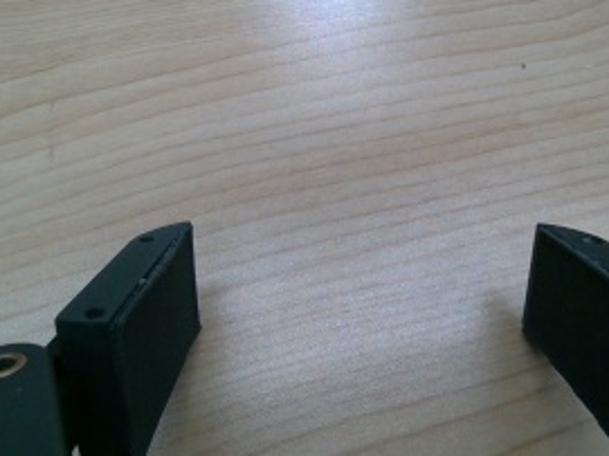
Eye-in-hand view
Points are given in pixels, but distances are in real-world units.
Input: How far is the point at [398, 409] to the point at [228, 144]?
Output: 7.8 centimetres
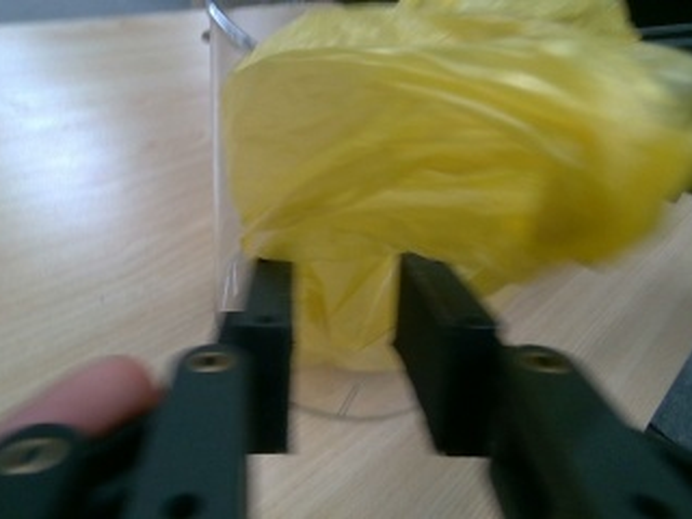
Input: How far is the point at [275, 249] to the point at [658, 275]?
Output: 36.6 centimetres
